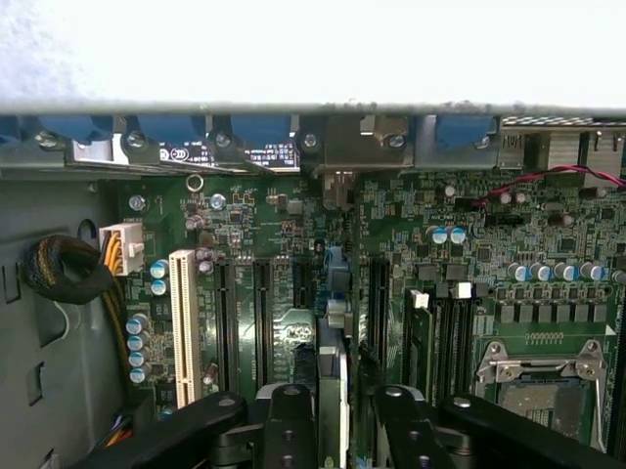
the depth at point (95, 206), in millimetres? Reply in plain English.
Point (95, 206) appears at a camera distance of 189 millimetres.
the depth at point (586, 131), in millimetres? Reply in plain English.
Point (586, 131) appears at a camera distance of 169 millimetres.
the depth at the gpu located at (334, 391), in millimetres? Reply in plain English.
The gpu located at (334, 391) appears at a camera distance of 137 millimetres.
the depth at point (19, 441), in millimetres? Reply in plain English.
Point (19, 441) appears at a camera distance of 140 millimetres.
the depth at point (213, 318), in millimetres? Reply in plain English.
Point (213, 318) appears at a camera distance of 207 millimetres.
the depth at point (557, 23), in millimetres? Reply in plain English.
Point (557, 23) appears at a camera distance of 49 millimetres.
